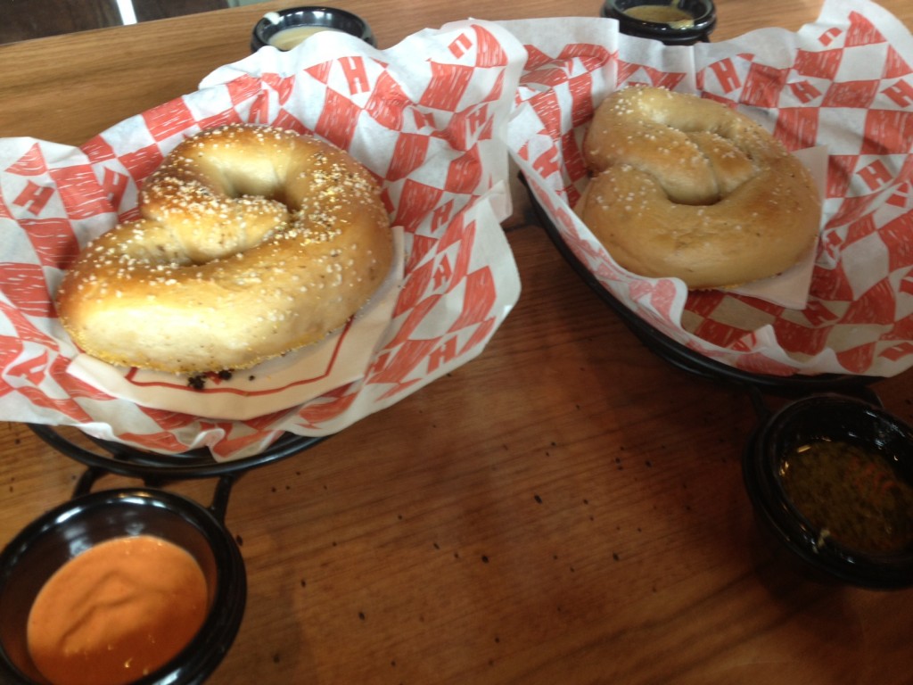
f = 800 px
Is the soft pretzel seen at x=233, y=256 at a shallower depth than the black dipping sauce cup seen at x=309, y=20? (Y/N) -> Y
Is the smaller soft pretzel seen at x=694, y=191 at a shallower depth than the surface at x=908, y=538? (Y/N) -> N
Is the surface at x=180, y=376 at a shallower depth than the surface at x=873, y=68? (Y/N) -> Y
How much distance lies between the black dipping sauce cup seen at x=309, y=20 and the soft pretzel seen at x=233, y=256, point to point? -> Looks like 19.4 cm.
